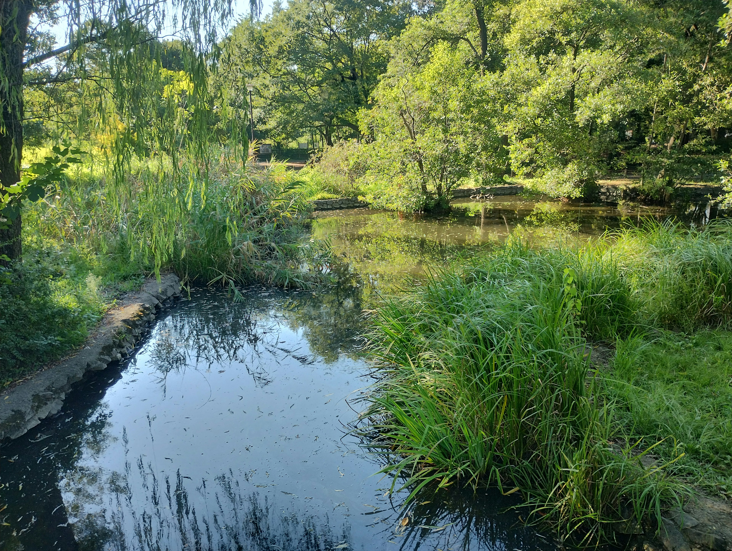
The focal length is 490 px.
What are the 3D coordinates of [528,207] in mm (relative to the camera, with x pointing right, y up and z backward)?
(5001, 2104, -15180)

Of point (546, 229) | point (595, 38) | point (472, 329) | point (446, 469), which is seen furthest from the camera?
point (595, 38)

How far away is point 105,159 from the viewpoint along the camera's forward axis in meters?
3.13

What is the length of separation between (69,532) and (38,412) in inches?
54.1

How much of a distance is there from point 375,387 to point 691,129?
14.0m

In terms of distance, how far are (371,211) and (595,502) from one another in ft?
42.3

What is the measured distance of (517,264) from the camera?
5.16 metres

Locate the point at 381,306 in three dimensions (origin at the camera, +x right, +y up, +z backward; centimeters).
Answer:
(19, -37, -587)

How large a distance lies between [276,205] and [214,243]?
130 cm

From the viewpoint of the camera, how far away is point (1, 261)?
404 centimetres

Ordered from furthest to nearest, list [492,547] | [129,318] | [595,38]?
[595,38] → [129,318] → [492,547]

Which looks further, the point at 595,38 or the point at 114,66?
the point at 595,38

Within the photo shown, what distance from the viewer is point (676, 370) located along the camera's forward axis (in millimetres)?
3729

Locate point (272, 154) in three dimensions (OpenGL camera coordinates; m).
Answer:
(-2.14, 2.76, -11.29)

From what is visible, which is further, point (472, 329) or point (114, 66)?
point (472, 329)

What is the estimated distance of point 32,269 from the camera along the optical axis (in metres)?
4.02

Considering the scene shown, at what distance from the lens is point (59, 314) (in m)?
4.20

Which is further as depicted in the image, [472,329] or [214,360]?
[214,360]

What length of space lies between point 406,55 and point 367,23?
329 inches

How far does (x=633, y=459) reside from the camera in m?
2.50

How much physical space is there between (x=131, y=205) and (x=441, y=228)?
8.68 m

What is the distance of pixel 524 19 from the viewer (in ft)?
46.4

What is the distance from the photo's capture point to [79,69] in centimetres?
291
